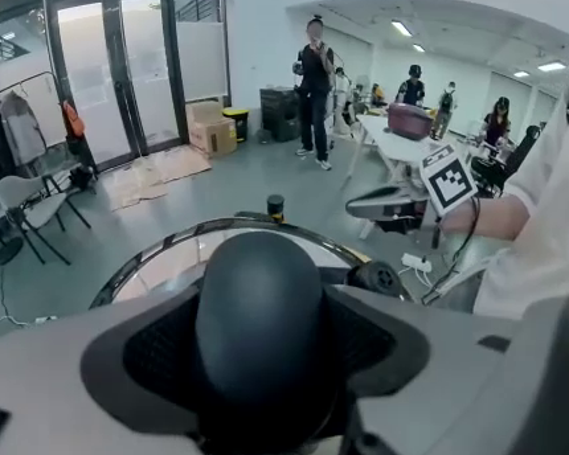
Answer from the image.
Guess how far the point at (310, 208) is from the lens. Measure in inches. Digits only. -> 74.2
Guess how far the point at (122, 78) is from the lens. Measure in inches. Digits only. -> 64.5
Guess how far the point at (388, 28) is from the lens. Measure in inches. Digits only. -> 132.2
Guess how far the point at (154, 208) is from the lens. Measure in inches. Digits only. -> 67.4
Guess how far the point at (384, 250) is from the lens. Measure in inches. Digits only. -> 60.4
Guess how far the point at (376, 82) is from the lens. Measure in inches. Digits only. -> 206.7
